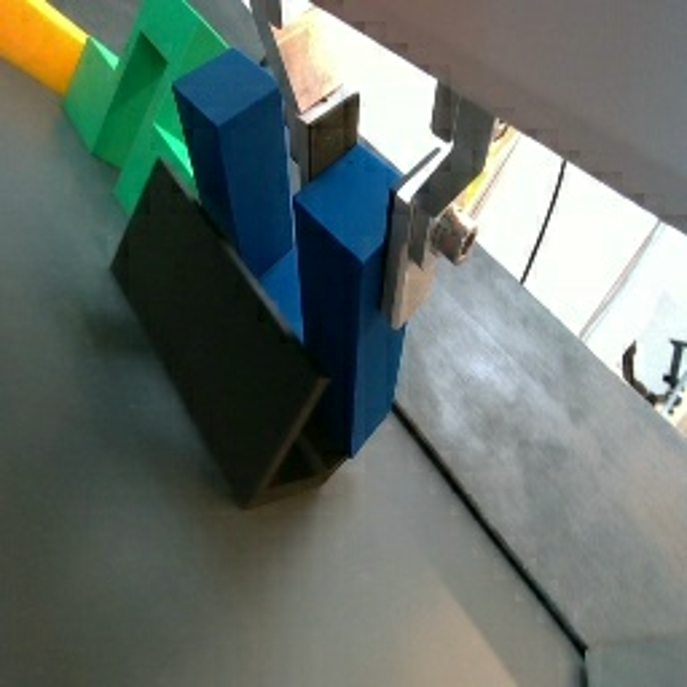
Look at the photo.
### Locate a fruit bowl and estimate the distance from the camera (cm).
This image doesn't seem to have a fruit bowl in it.

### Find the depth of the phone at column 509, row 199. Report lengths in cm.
I can't spot any phone.

